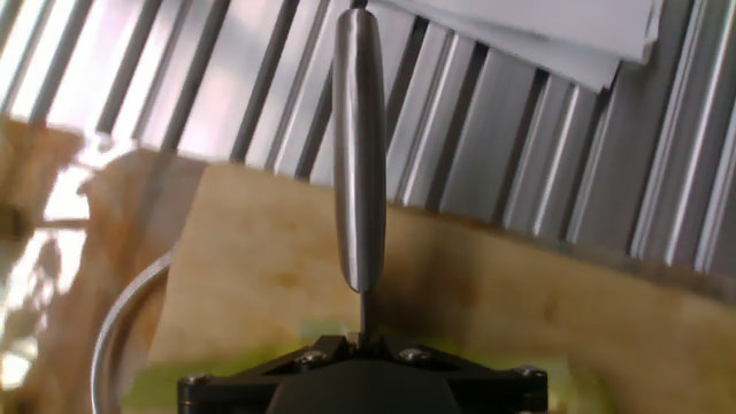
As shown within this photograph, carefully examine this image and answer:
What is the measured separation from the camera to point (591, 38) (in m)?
0.307

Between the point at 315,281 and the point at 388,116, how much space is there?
0.108m

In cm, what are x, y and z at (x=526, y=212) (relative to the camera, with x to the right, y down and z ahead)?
(9.2, 0.6, 30.9)

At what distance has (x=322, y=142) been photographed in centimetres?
31.0

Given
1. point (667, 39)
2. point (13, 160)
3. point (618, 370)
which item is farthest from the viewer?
point (667, 39)

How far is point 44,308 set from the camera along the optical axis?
29.4cm

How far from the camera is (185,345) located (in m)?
0.277

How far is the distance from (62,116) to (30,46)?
48 millimetres

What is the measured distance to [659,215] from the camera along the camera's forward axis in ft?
1.023

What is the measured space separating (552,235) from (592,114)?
0.078 metres

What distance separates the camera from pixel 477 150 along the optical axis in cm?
31.2

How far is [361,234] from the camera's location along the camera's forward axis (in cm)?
16.6

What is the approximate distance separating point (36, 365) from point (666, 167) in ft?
1.255

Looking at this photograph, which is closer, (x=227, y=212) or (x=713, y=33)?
(x=227, y=212)

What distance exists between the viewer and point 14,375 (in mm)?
289

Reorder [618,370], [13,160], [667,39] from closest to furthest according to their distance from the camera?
[618,370]
[13,160]
[667,39]

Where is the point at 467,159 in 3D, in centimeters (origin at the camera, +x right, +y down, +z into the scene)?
(5.7, -2.6, 31.1)

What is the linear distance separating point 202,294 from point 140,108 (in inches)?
4.67

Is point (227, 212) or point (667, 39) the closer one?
point (227, 212)

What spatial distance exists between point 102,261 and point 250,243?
89mm

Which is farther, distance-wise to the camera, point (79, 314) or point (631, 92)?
point (631, 92)

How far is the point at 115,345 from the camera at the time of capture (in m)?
0.291

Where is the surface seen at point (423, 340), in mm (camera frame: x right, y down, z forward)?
(28, 75, 280)
